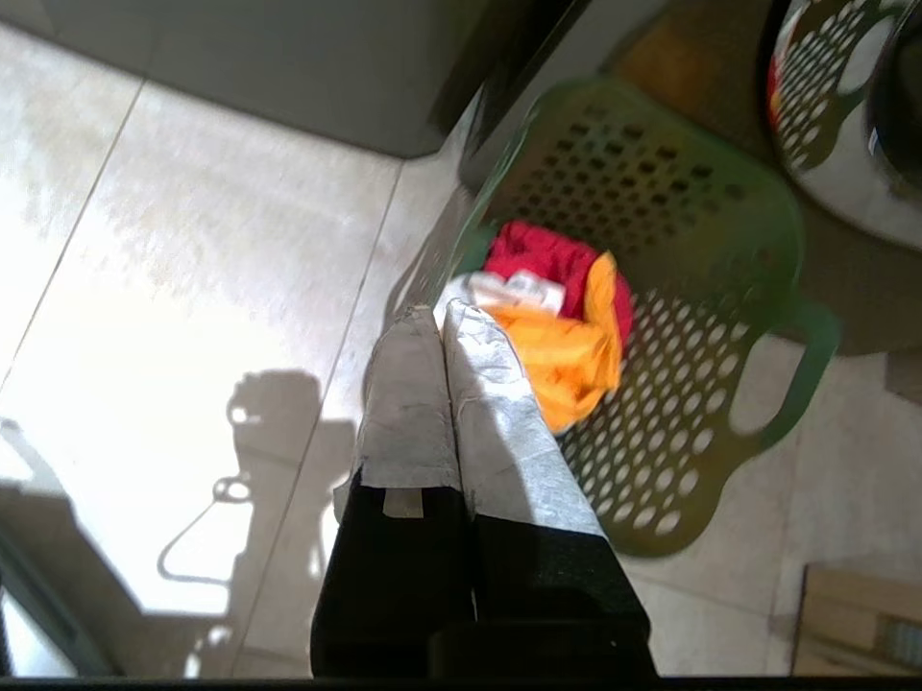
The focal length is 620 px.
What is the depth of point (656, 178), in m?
0.632
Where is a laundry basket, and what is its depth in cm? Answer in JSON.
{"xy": [695, 318], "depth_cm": 65.3}
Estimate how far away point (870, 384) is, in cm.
95.6
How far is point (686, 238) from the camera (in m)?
0.680
